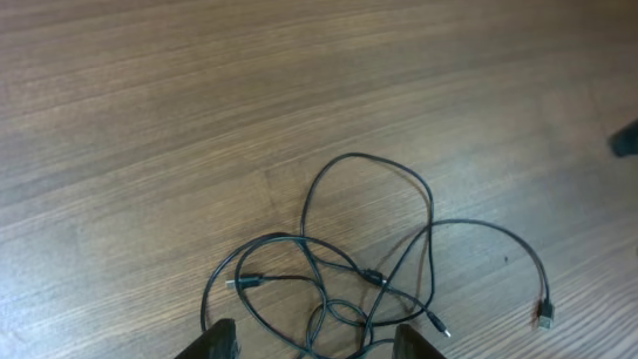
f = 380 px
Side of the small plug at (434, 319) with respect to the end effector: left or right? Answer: right
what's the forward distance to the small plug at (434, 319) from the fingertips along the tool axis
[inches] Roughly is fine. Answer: 9
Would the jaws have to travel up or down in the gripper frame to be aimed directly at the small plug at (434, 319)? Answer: down
